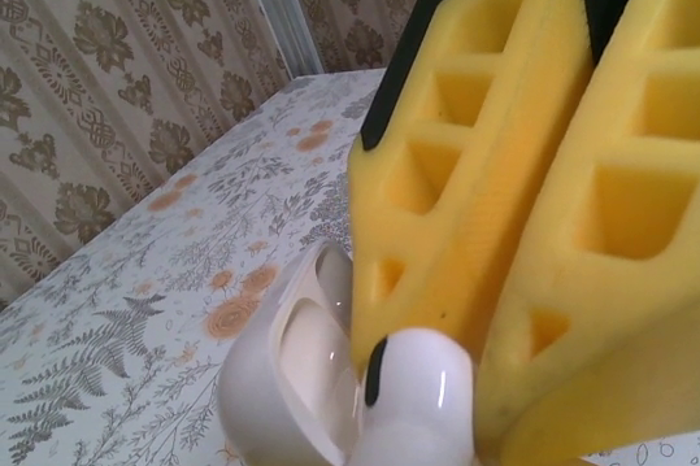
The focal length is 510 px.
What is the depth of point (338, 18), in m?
0.766
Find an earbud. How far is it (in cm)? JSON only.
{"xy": [408, 464], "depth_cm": 5.0}
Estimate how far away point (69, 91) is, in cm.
53.0
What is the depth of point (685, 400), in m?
0.054
